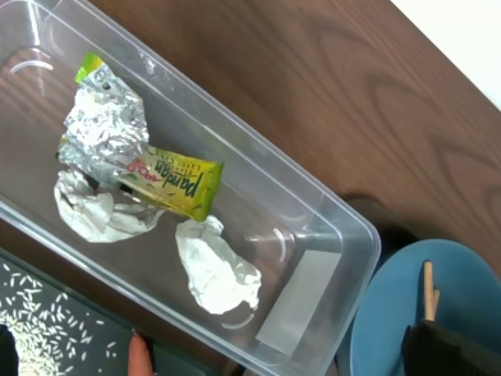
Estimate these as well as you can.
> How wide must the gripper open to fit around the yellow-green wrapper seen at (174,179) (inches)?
2.7
